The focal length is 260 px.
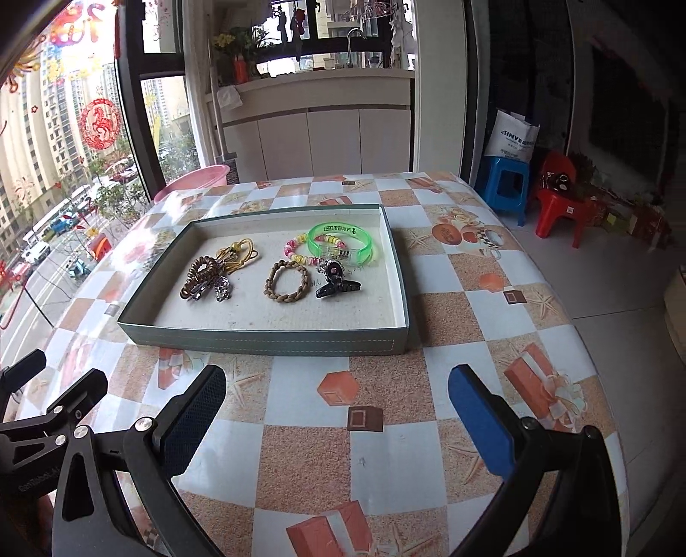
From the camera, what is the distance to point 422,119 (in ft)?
3.588

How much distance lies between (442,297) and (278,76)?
4.759ft

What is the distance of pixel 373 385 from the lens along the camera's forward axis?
0.195 meters

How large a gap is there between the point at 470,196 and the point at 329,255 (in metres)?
0.330

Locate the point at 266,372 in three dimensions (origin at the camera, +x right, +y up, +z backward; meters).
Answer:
(-0.058, -0.067, -0.208)

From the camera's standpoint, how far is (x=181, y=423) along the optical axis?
0.224 feet

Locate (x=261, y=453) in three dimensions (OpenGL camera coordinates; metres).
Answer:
(-0.054, -0.115, -0.158)

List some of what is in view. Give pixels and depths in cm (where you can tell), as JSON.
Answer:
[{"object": "green bangle", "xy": [343, 245]}, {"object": "braided band", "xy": [286, 280]}, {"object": "brown spiral hair tie", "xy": [198, 277]}, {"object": "checkered tabletop", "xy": [301, 463], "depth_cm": 15.3}, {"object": "green tray", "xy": [265, 339], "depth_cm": 20.2}]

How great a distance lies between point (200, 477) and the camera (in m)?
0.140

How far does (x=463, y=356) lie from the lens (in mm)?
205

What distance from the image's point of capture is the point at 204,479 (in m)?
0.140

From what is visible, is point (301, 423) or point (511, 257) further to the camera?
point (511, 257)

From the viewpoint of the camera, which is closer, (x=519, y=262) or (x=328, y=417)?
(x=328, y=417)

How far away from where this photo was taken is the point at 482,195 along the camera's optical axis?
4.603ft

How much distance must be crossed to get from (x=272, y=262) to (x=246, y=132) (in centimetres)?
138.3

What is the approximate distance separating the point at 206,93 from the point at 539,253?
2187 mm

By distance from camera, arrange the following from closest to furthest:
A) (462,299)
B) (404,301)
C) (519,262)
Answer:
(404,301) → (462,299) → (519,262)

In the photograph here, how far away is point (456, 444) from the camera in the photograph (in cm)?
15.2
